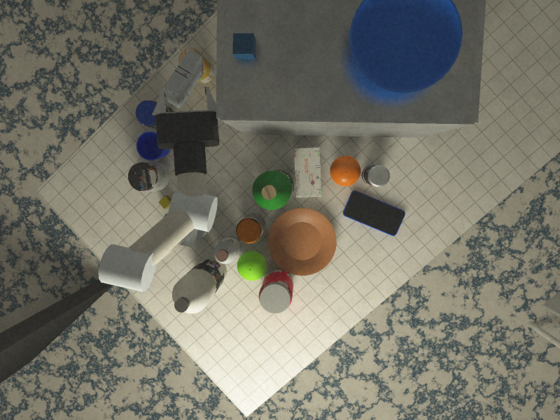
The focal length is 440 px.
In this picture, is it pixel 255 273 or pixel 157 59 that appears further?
pixel 157 59

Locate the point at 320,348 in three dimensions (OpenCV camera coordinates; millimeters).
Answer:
(115, 395, 1270)

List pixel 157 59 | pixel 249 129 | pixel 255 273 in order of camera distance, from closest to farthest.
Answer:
pixel 249 129
pixel 255 273
pixel 157 59

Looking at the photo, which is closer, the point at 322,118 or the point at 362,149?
the point at 322,118

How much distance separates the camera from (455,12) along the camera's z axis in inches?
29.51

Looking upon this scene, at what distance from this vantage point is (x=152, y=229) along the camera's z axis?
2.681ft

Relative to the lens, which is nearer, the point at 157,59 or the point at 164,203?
the point at 164,203

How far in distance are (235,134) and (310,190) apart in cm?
26.5

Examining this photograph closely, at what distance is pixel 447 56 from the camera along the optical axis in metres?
0.775

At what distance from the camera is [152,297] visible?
1285 millimetres

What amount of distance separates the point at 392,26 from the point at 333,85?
0.145 metres

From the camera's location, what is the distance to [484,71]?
3.837 ft

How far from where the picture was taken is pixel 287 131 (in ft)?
3.530

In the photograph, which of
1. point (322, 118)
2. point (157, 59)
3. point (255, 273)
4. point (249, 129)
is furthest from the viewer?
point (157, 59)

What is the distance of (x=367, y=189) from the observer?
3.995 feet

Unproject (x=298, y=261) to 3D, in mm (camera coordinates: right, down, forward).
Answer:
(52, 144, 1243)

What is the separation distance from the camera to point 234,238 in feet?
4.043

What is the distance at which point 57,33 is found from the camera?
2152mm

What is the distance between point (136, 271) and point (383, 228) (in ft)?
2.296

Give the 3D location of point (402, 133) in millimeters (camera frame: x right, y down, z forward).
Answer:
(292, -183, 1062)

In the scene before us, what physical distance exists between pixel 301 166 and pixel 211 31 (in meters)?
0.445

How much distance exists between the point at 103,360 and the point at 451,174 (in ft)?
6.462

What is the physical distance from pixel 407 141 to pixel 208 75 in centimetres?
55.6
